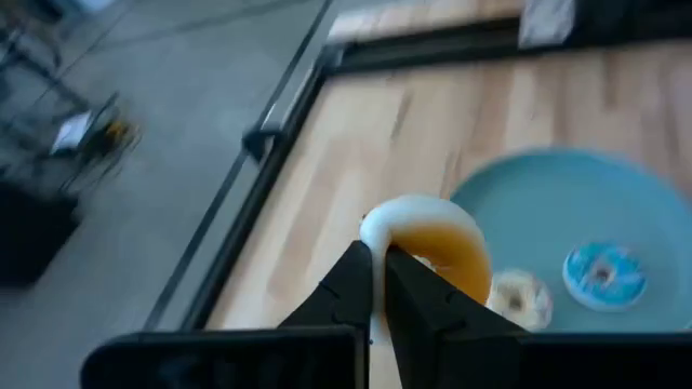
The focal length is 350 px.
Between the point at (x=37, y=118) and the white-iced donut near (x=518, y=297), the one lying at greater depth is the point at (x=37, y=118).
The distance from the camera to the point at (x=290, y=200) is 1.4 feet.
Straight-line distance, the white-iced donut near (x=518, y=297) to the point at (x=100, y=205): 8.4 feet.
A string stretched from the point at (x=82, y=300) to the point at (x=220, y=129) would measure 3.8 feet.
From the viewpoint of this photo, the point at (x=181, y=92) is 8.8 feet away.
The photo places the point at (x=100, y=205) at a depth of 7.1 feet.
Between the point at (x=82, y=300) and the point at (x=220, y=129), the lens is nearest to the point at (x=82, y=300).
